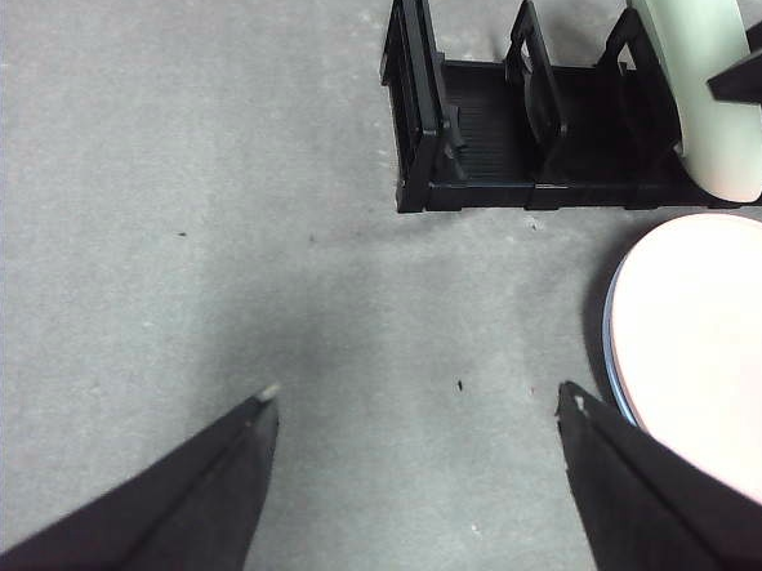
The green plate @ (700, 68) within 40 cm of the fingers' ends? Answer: Yes.
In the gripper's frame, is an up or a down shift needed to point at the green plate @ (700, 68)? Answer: Up.
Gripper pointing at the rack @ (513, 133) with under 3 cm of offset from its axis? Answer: No.
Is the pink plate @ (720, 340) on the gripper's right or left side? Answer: Right.
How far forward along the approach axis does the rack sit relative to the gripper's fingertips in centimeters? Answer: 31.6 cm.
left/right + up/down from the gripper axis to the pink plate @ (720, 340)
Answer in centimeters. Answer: Right 18.9 cm; down 10.6 cm.
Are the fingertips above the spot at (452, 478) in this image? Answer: Yes.
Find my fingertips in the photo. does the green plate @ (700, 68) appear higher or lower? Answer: Higher.
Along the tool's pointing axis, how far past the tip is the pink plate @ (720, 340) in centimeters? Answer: 22.6 cm.
